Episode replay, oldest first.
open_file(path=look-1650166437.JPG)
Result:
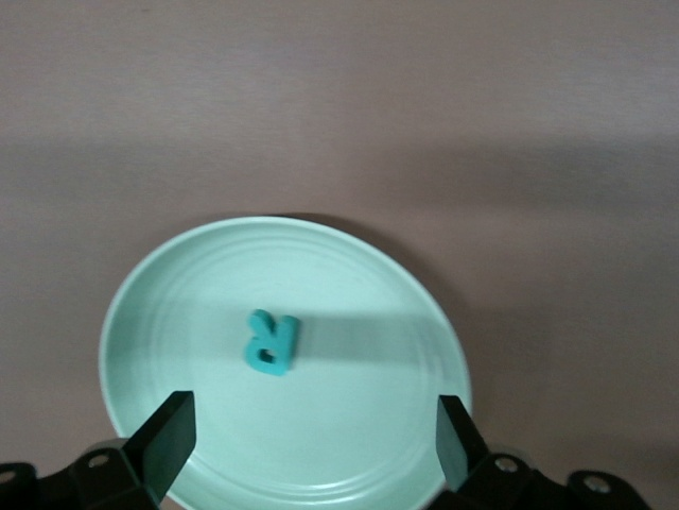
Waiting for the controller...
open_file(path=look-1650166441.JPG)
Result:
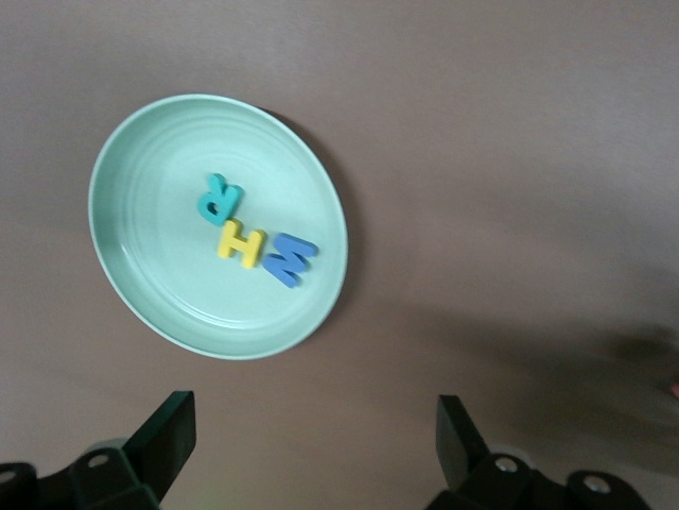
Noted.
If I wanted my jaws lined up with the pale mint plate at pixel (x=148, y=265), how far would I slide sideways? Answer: Left: 15.1cm
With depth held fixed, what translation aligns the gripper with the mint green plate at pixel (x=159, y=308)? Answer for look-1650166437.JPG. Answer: Left: 9.3cm / up: 2.9cm
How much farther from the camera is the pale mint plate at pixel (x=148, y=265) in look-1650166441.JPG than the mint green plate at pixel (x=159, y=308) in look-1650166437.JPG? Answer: 10.7cm
